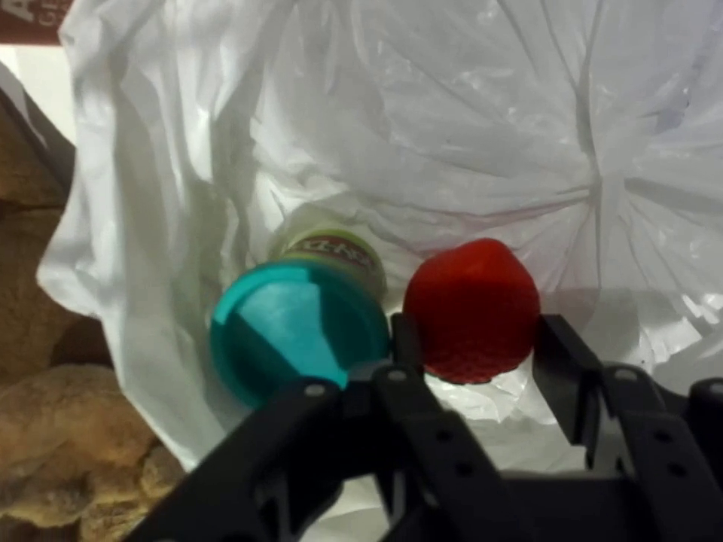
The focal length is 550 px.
Question: What is the distance between the camera and point (210,101) (m)? Answer in a sentence.
Answer: From the lens, point (210,101) is about 0.174 m away.

Question: How far off is point (556,453) from whoever took this picture (m)? Answer in a sentence.
Answer: The range from the camera to point (556,453) is 0.215 m.

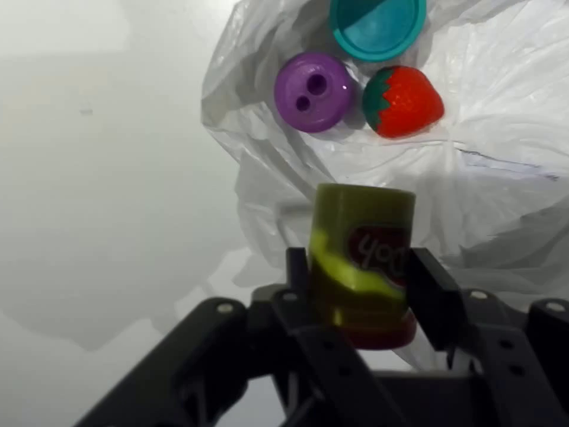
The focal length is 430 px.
Question: What is the distance between the camera and point (470,110) (m)? Answer in a sentence.
Answer: From the lens, point (470,110) is about 0.286 m away.

Question: How far off is point (188,25) from whoever took this picture (m)? Answer in a sentence.
Answer: The range from the camera to point (188,25) is 0.303 m.

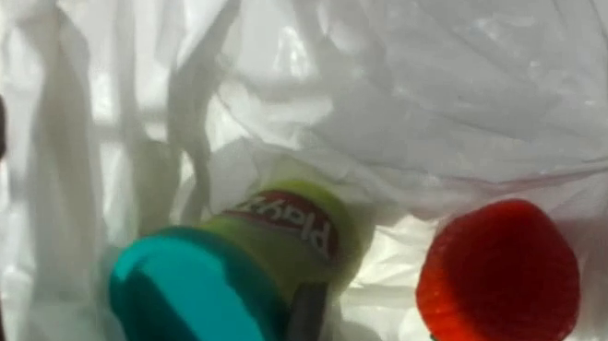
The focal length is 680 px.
Question: What is the distance between the camera and point (441,111) (m)? Answer in a sentence.
Answer: From the lens, point (441,111) is about 0.186 m away.

Question: How far off is point (264,114) from whoever took this picture (m)? Answer in a sentence.
Answer: The range from the camera to point (264,114) is 0.199 m.

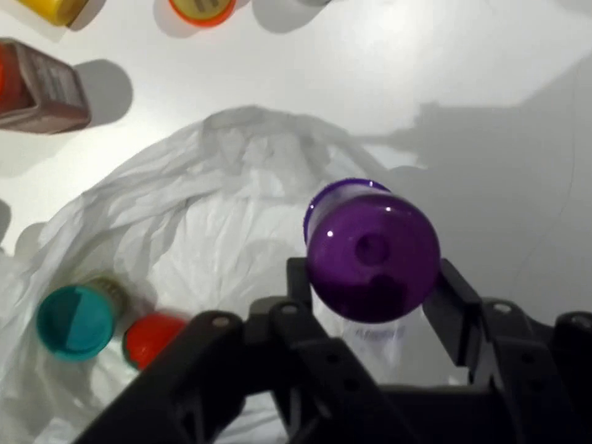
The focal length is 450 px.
Question: What is the distance between the camera and point (74,377) (m)? Answer in a sentence.
Answer: From the lens, point (74,377) is about 0.346 m away.

Question: How far off is point (25,249) from whoever took this picture (m)? Answer in a sentence.
Answer: The range from the camera to point (25,249) is 0.348 m.

